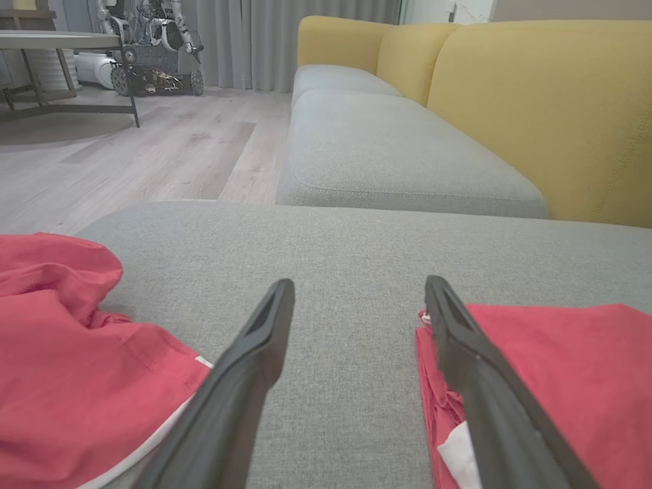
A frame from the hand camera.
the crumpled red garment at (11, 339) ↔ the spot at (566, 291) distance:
42.1 cm
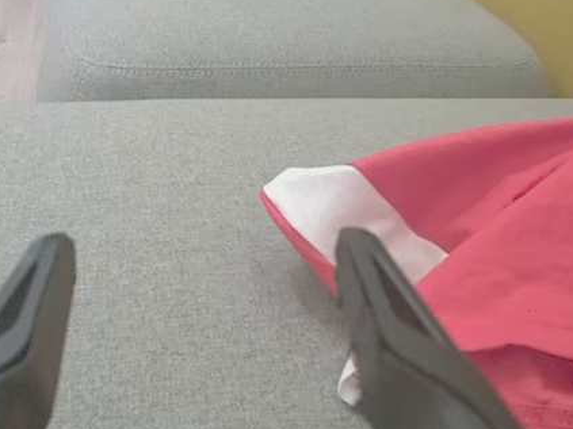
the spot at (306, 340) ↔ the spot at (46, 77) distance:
52.7 cm
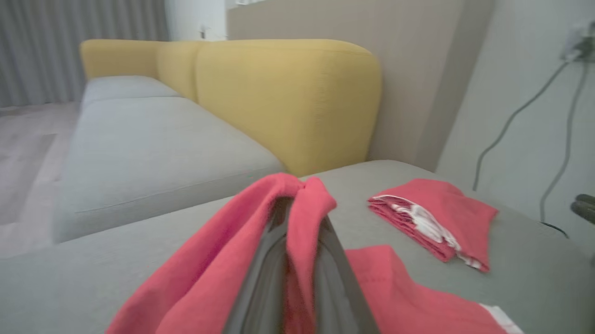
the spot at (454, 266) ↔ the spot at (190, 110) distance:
115.8 cm
